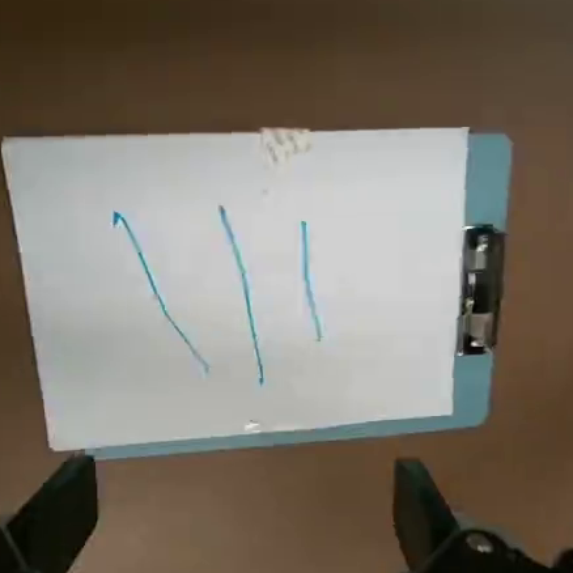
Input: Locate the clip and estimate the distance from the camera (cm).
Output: [480, 308], 37.8 cm
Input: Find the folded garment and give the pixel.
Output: There isn't a folded garment in this view.
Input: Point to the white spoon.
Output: I can't see the white spoon here.
